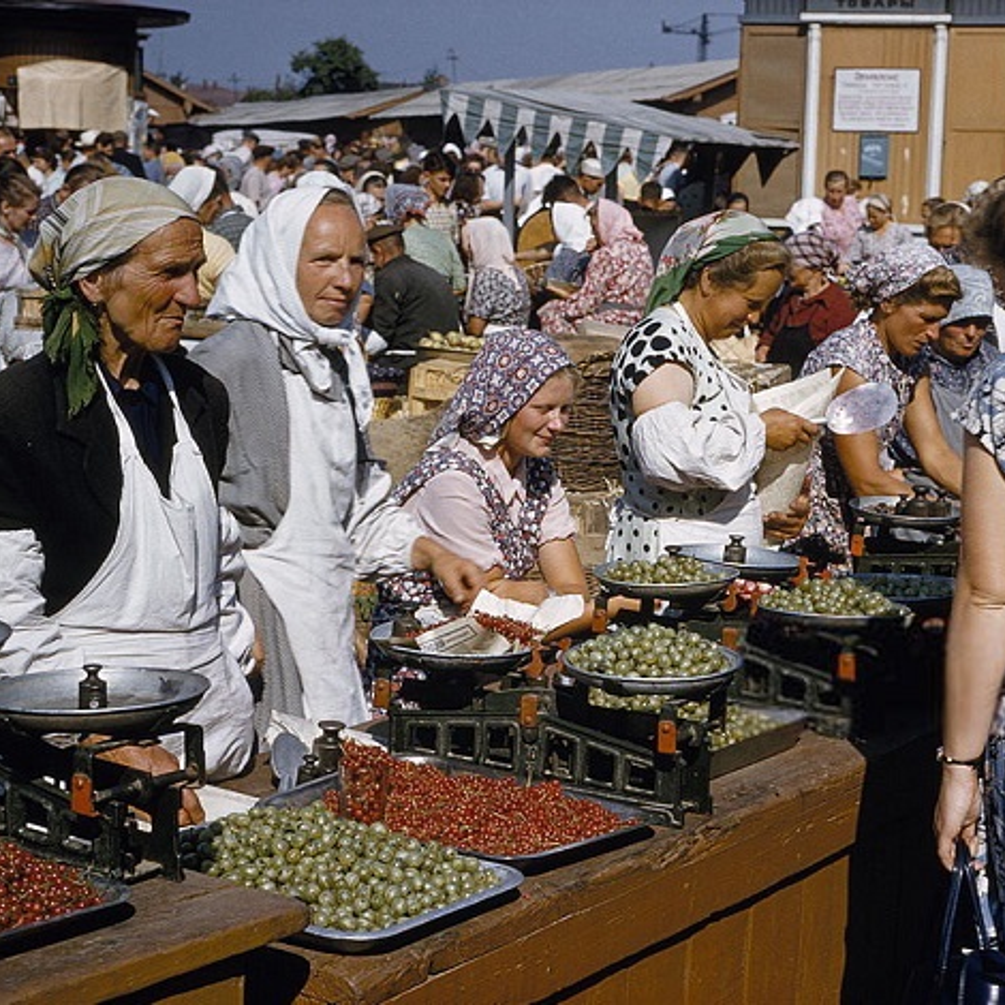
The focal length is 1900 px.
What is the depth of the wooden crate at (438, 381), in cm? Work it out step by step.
Edges: (410, 370), (468, 370)
Real size ≈ 27.1 cm
Size in pixels = 468 − 410 = 58 px
Depth = focal length × real size / size in pixels = 1900 × 27.1 / 58 = 887.8 cm
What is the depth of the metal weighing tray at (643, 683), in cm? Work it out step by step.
Edges: (560, 669), (740, 668)
Real size ≈ 29.5 cm
Size in pixels = √((740 − 560)² + (669 − 668)²) = 180 px
Depth = focal length × real size / size in pixels = 1900 × 29.5 / 180 = 311.4 cm
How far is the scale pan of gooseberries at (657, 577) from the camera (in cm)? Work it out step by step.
Edges: (594, 569), (729, 586)
Real size ≈ 26.6 cm
Size in pixels = √((729 − 594)² + (586 − 569)²) = 136 px
Depth = focal length × real size / size in pixels = 1900 × 26.6 / 136 = 371.6 cm
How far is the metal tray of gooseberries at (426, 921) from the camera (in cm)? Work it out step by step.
Edges: (308, 948), (516, 869)
Real size ≈ 27.1 cm
Size in pixels = √((516 − 308)² + (948 − 869)²) = 222 px
Depth = focal length × real size / size in pixels = 1900 × 27.1 / 222 = 231.9 cm
